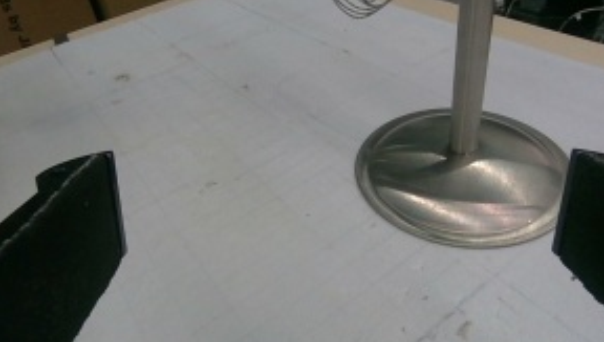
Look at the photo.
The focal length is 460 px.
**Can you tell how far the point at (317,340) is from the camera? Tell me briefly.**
Approximately 24.2cm.

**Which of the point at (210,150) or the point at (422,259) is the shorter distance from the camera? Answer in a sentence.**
I'd say the point at (422,259).

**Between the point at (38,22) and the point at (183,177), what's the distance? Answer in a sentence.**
It's about 163.0cm.

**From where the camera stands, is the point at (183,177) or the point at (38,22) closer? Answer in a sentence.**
The point at (183,177) is closer to the camera.

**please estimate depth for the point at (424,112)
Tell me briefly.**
Maybe 38.1cm.

